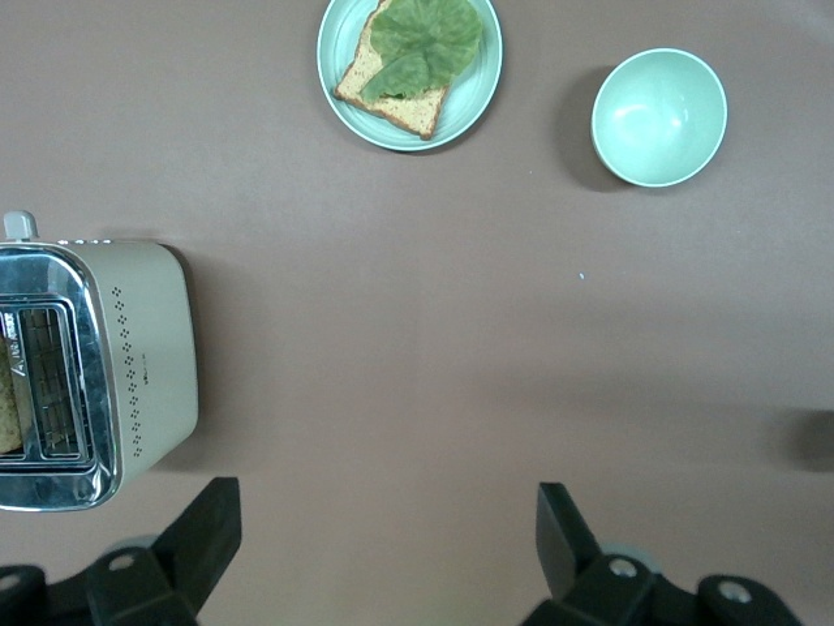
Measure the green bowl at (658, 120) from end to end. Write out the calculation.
True size ≈ 13.5 cm
Edges: (659, 48), (659, 185)
Size in pixels = 185 − 48 = 137 px
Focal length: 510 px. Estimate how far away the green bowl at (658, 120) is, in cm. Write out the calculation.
Distance from the camera = focal length × true size ÷ size in pixels = 510 × 13.5 ÷ 137 = 50.3 cm
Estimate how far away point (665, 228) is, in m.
0.58
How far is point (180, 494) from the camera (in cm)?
65.2
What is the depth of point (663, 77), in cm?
52.6
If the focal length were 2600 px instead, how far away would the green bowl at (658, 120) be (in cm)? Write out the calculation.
Distance from the camera = focal length × true size ÷ size in pixels = 2600 × 13.5 ÷ 137 = 256.2 cm
